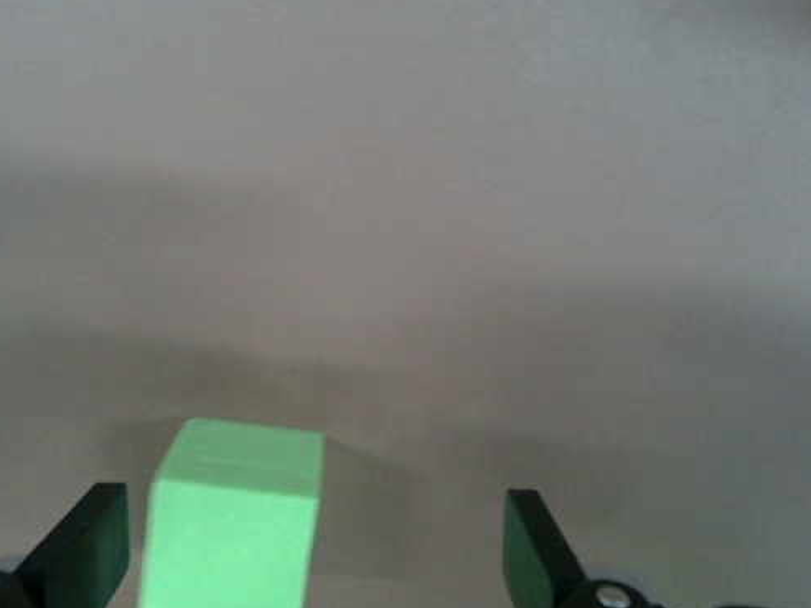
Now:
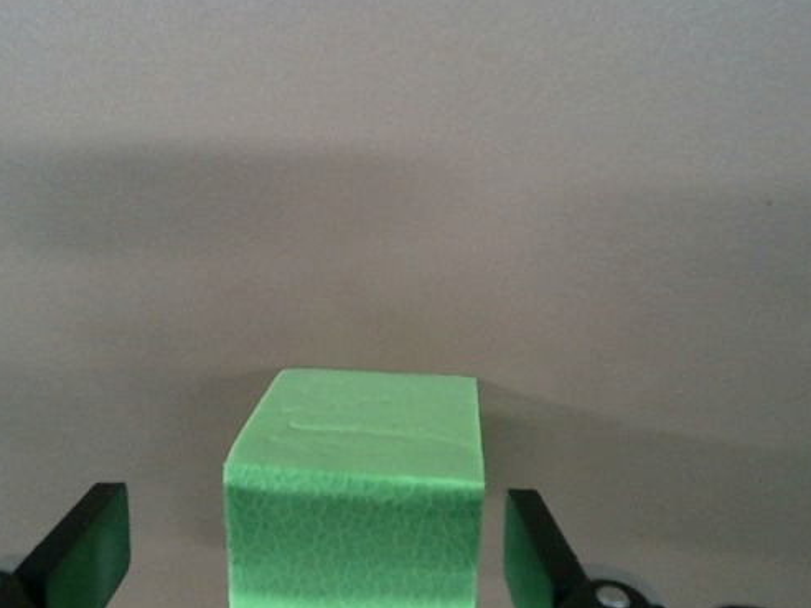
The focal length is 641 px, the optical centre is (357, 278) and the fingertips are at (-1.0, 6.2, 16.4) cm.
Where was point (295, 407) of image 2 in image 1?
[202, 445]
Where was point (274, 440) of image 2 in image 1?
[188, 467]
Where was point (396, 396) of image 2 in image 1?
[267, 442]
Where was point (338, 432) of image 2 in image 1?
[231, 464]
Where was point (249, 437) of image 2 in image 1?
[170, 464]
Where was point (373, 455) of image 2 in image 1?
[253, 481]
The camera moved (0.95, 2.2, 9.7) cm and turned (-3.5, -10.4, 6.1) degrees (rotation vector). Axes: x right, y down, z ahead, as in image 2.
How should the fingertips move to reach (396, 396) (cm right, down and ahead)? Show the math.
In image 1: (267, 442)
Lens distortion: small
With the camera's turn undone = (267, 442) rotated by (3.5, 10.4, -6.1) degrees = (400, 402)
Disparity in y = 402 - 396 = 6 px, too small to triangulate
Estimated depth ≈ 17.6 cm
Right of the camera = (x - centre x) · depth / focal length = (396 - 357) · 17.6 / 641 = 1.1 cm
Down from the camera = (y - centre y) · depth / focal length = (396 - 278) · 17.6 / 641 = 3.2 cm
Offset = (right, down, depth) - fingertips = (1.1, 3.2, 17.6) - (-1.0, 6.2, 16.4) = (2.1, -3.0, 1.2) cm
Would the fingertips close on that exact spot? no
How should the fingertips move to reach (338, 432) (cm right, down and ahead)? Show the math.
In image 1: (231, 464)
Lens distortion: small, but there's too little parallax to triangulate reliably
Estimated depth ≈ 15.6 cm
Right of the camera = (x - centre x) · depth / focal length = (338 - 357) · 15.6 / 641 = -0.5 cm
Down from the camera = (y - centre y) · depth / focal length = (432 - 278) · 15.6 / 641 = 3.7 cm
Offset = (right, down, depth) - fingertips = (-0.5, 3.7, 15.6) - (-1.0, 6.2, 16.4) = (0.5, -2.5, -0.8) cm
Would the fingertips close on that exact spot? no
